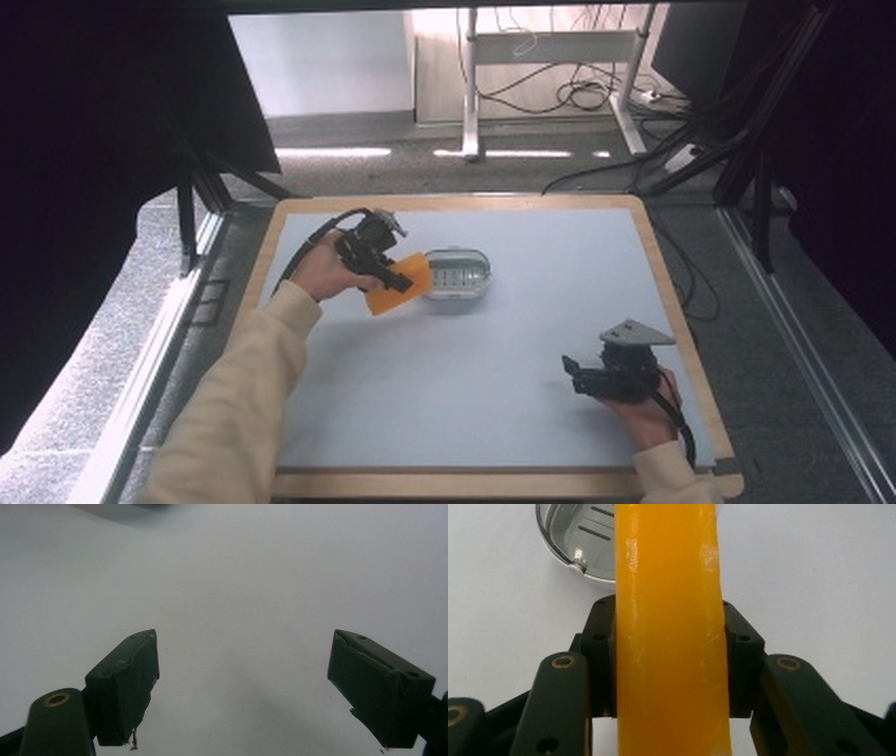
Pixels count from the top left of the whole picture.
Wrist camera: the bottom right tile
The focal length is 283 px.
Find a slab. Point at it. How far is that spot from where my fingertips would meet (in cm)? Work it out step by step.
Where the fingertips would meet: pixel (653, 613), depth ≈ 10.8 cm
Slab: pixel (672, 631), depth ≈ 8.3 cm
Forward = object depth - fingertip depth = 8.3 - 10.8 = -2.5 cm
Right of the fingertips ≈ 0.4 cm
Down from the fingertips ≈ 0.6 cm
Distance = √(forward² + right² + down²) = √((-2.5)² + 0.4² + 0.6²) = 2.6 cm
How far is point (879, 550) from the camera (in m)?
0.228
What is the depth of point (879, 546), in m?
0.228
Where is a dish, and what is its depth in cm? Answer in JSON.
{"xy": [575, 525], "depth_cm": 18.4}
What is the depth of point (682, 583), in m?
0.085
